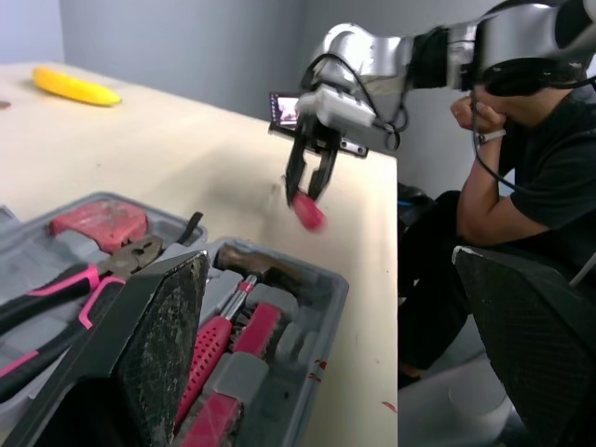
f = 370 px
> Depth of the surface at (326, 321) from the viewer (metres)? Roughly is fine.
Approximately 0.26m.
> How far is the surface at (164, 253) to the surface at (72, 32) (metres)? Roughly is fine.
Somewhere around 0.81m.
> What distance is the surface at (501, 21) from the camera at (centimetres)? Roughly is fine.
The surface at (501, 21) sits about 32cm away.
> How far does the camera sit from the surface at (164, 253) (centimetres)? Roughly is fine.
28cm or so.
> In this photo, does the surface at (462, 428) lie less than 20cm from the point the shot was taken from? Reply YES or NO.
NO
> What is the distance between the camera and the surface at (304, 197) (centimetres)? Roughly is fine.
I'd estimate 35cm.
